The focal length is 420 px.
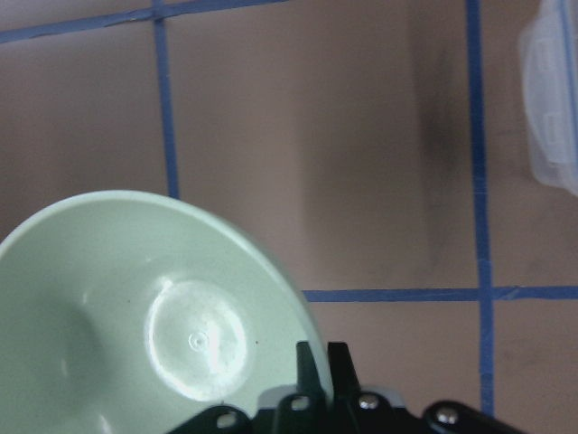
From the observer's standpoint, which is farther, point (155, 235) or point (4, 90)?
point (4, 90)

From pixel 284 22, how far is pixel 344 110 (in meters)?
0.085

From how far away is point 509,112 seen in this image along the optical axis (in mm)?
306

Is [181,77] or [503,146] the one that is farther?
[181,77]

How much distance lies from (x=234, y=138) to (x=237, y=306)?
0.184 meters

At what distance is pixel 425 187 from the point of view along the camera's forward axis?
321mm

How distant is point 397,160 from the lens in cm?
32.3

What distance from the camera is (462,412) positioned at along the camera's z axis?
4.12 inches

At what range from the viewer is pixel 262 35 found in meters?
0.334

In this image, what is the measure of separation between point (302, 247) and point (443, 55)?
0.181 m

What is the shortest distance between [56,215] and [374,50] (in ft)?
0.831

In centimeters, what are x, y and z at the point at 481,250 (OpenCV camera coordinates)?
(14.4, 2.6, 31.7)

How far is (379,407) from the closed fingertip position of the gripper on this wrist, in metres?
0.051

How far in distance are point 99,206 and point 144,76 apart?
8.90 inches

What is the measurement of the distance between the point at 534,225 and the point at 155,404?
0.919 ft

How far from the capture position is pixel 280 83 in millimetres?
334

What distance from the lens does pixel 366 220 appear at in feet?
1.085

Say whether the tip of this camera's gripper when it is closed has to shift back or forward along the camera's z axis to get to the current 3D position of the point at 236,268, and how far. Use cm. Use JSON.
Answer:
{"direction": "forward", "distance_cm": 2.2}

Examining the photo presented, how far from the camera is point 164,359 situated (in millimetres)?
203

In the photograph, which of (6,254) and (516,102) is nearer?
(6,254)

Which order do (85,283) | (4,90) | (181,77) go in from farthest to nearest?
(4,90), (181,77), (85,283)

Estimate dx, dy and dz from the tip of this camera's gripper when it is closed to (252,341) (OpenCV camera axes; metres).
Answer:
(-0.029, -0.001, 0.033)

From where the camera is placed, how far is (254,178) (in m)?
0.344

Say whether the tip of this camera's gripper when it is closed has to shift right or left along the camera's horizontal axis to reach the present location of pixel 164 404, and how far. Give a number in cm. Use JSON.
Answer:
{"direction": "left", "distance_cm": 7.2}

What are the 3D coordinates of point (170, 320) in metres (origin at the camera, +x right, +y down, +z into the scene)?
(-0.058, 0.050, 0.202)

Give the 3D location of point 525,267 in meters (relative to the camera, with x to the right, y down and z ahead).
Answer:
(0.175, 0.037, 0.313)

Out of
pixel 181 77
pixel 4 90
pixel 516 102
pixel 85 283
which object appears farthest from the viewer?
pixel 4 90
